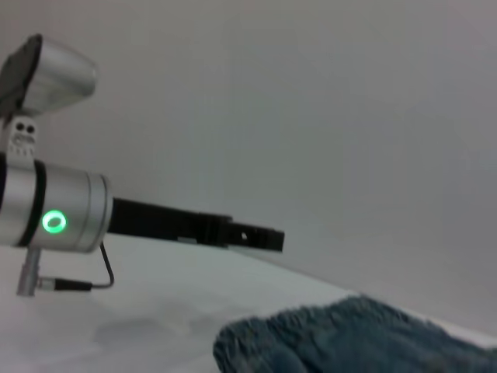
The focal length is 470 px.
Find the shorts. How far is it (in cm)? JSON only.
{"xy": [349, 338], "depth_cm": 39.9}
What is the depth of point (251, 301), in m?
0.489
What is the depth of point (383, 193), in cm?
50.0
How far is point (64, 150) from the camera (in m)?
0.974
